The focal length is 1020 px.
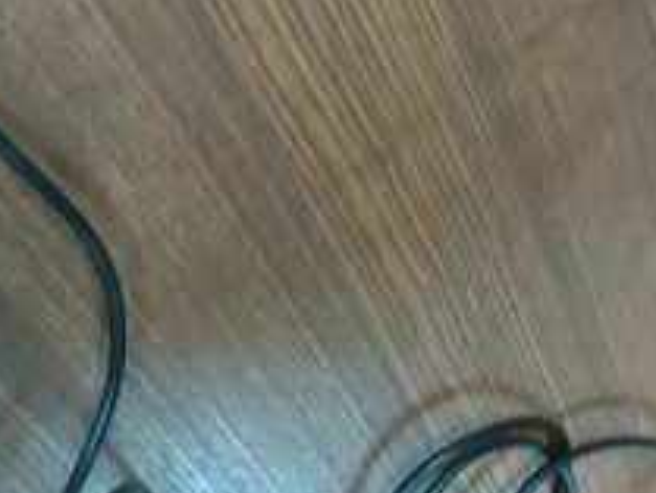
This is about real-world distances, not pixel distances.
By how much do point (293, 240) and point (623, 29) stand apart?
10.3 cm

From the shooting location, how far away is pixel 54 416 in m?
0.230

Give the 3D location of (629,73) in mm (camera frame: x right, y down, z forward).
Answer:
(76, -45, 289)

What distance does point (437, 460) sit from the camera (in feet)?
1.008

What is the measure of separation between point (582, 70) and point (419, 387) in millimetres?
93

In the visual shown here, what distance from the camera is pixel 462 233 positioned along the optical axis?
278mm

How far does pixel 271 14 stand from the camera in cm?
22.2

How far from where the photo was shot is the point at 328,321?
264 millimetres

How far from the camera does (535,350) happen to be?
1.021 feet

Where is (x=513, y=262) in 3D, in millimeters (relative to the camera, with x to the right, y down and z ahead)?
(48, 4, 292)

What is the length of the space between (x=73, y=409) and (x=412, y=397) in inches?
3.97

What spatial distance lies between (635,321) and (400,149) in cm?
11.5

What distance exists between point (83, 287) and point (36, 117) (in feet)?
0.136

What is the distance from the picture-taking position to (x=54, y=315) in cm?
22.0

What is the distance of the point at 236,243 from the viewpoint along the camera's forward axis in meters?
0.239

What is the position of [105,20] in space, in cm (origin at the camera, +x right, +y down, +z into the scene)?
(-4.5, -4.6, 20.1)

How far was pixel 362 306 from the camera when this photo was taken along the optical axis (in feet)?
0.881
